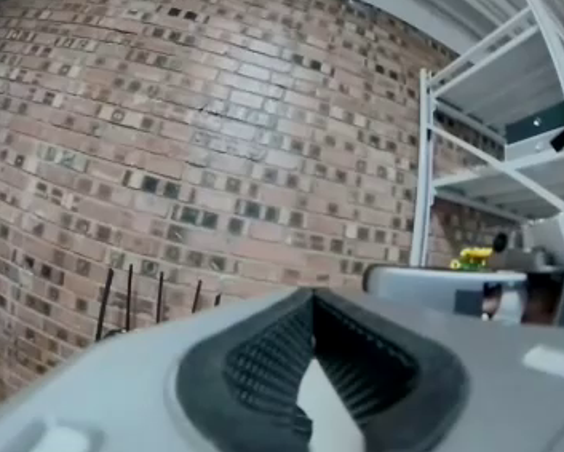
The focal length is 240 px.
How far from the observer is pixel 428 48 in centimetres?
91.8

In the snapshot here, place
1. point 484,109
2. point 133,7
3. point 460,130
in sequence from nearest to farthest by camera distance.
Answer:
point 133,7 < point 484,109 < point 460,130

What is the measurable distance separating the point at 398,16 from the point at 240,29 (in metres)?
0.875

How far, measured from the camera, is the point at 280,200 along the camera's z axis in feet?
2.512

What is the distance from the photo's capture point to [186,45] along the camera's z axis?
0.674m

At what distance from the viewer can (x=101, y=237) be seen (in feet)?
2.128

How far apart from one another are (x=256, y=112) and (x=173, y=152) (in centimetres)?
30.2

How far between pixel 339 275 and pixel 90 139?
0.929 meters

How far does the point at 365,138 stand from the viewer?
0.828 meters

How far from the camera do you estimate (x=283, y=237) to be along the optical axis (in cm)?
76.9

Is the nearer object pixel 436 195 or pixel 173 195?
pixel 173 195

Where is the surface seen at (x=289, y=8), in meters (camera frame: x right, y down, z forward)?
(0.022, -0.906, 0.750)

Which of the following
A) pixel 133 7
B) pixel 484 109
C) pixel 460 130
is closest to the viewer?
pixel 133 7

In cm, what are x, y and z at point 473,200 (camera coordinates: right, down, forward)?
(83.4, -7.5, 87.3)

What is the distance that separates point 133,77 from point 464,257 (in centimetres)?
128.1

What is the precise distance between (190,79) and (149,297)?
71.3 cm

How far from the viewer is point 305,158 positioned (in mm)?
782

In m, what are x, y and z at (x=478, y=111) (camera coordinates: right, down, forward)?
(0.932, -0.498, 0.835)

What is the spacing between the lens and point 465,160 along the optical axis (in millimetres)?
942

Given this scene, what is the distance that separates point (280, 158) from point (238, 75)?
0.336 meters

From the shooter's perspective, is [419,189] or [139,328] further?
[419,189]

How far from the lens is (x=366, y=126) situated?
2.722ft

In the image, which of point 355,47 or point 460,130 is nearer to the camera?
point 355,47
